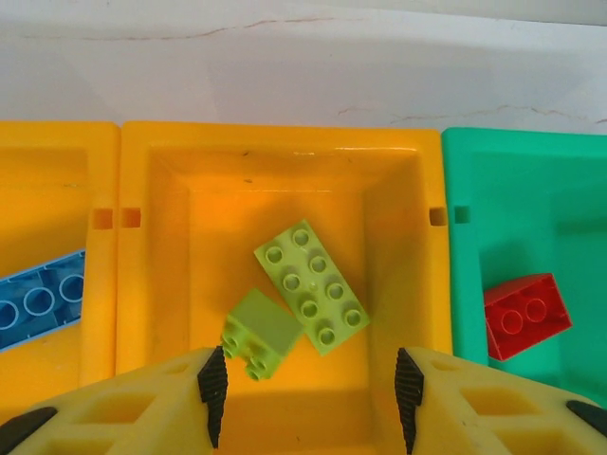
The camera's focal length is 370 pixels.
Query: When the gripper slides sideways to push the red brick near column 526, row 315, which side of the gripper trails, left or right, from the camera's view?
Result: left
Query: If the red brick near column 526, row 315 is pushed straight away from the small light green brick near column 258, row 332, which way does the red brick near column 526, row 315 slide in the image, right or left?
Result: right
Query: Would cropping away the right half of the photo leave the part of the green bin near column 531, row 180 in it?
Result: no
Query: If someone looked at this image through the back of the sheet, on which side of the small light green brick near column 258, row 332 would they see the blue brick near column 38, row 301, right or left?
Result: right
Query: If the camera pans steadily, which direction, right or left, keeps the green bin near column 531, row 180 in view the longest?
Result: right
